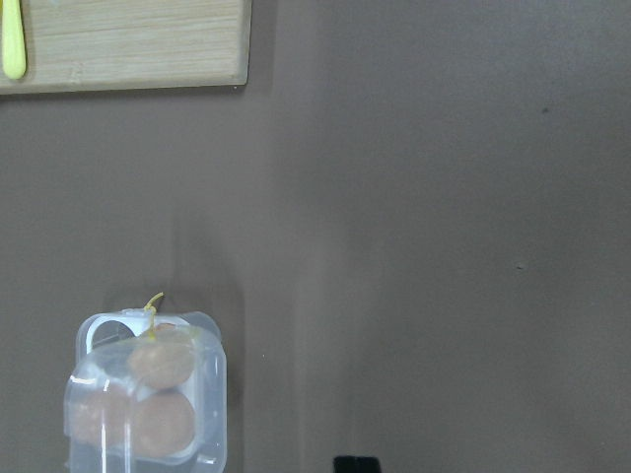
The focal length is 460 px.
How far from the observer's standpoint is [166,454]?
0.30 metres

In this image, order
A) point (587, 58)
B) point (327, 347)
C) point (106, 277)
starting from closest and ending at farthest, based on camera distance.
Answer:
point (587, 58) → point (327, 347) → point (106, 277)

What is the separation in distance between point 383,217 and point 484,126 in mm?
85

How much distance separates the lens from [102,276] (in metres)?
0.38

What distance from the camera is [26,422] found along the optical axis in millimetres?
404

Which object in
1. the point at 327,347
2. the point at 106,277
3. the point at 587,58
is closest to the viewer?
the point at 587,58

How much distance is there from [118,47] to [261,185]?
15.6 centimetres

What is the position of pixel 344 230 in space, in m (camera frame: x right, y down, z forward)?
(0.019, -0.003, 0.313)

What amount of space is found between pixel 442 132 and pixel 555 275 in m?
0.11

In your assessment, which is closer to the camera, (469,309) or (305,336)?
(469,309)

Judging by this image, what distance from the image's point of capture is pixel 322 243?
318 mm

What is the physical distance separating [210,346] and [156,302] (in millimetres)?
74

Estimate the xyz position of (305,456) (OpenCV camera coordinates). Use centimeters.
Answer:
(-0.8, 15.7, 32.3)

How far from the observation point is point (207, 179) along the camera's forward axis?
345mm

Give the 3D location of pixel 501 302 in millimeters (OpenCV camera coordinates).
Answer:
(114, 42, 282)

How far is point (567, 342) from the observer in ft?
0.89

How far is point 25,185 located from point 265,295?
247 millimetres

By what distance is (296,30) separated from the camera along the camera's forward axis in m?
0.32

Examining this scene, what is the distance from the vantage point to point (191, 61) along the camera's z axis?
1.080 feet

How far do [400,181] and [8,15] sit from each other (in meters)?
0.35

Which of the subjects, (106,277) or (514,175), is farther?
(106,277)

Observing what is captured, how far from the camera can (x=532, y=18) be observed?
0.902 ft
